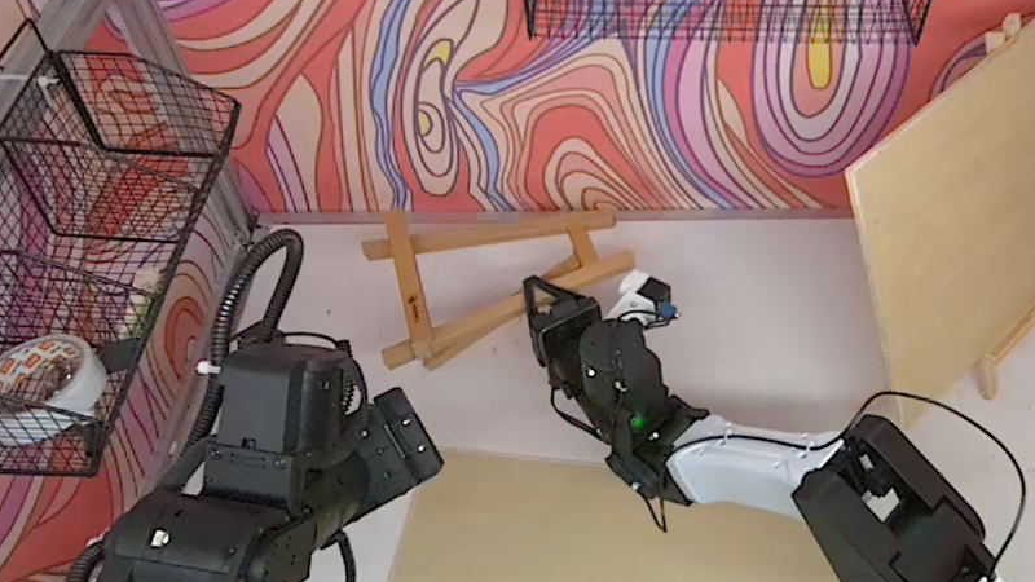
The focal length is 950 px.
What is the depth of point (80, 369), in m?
0.72
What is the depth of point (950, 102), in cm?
82.9
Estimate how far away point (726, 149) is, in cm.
119.3
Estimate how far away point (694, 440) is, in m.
0.80
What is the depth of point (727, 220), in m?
1.26
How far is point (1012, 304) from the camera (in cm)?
101.7
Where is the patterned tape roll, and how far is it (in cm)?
(67, 371), 72.8 cm
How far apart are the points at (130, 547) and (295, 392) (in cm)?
10.8
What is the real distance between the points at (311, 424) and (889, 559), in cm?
37.9
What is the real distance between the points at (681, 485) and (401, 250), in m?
0.40
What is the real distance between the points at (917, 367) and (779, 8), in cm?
43.5
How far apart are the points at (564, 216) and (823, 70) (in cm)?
38.6
